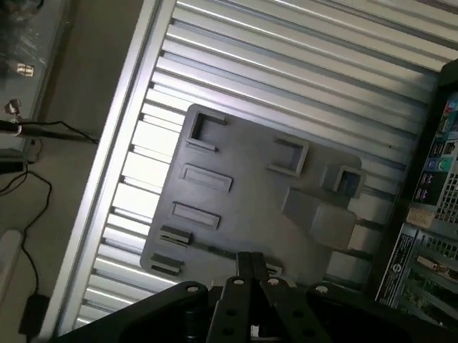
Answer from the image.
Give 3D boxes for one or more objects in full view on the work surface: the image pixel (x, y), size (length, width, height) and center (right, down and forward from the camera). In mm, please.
- gray plastic tray: [232, 184]; [214, 198, 147]; [27, 47, 270] mm

